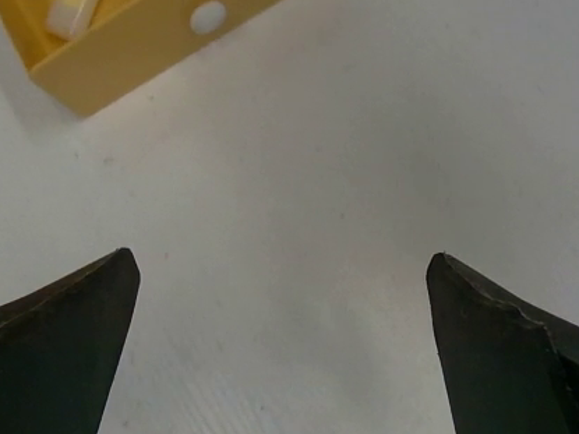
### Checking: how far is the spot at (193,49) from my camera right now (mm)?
323 mm

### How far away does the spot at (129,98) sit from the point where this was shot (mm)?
325 mm

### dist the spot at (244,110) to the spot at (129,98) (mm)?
70 mm

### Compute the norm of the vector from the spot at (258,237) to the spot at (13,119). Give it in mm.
165 mm

